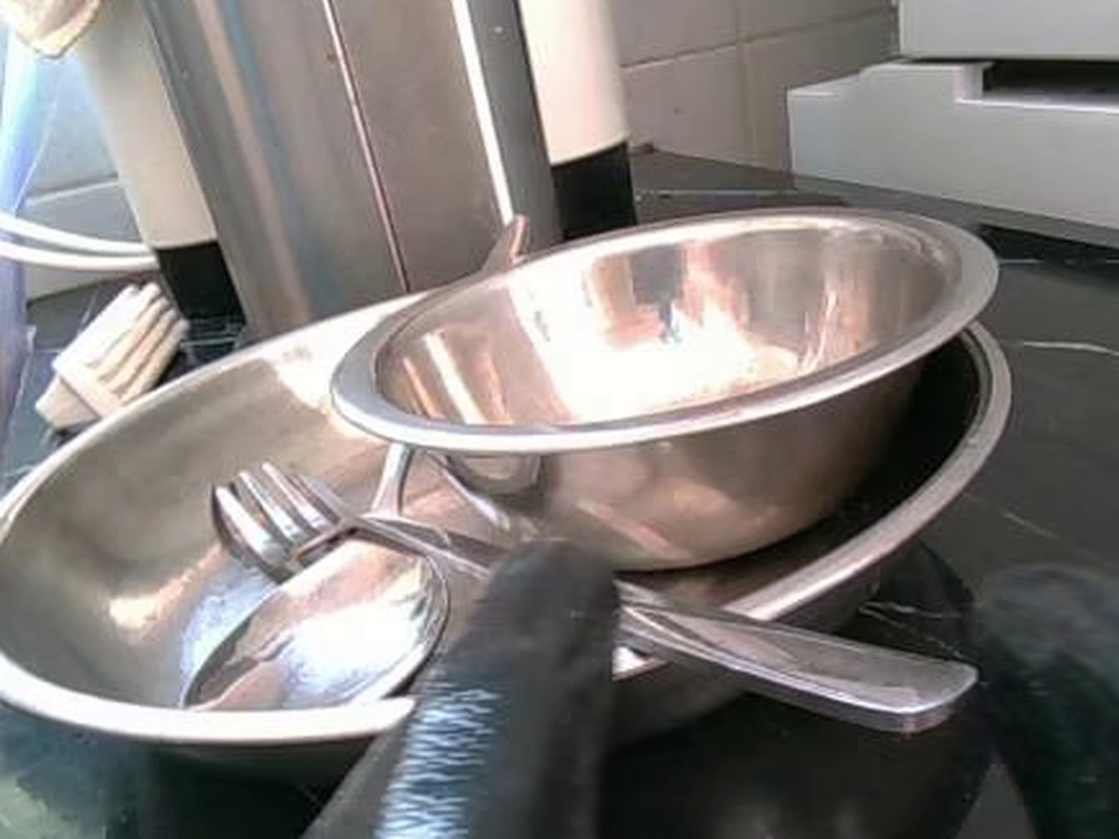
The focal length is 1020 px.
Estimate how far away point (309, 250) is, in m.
0.324
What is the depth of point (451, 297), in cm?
22.7
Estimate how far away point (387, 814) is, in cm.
6.1
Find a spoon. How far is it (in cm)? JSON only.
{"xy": [320, 639], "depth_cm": 18.5}
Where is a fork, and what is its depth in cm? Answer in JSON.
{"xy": [291, 521], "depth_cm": 22.2}
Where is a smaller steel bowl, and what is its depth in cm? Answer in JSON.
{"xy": [657, 382], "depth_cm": 22.8}
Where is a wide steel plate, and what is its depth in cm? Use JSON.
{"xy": [37, 585], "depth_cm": 17.9}
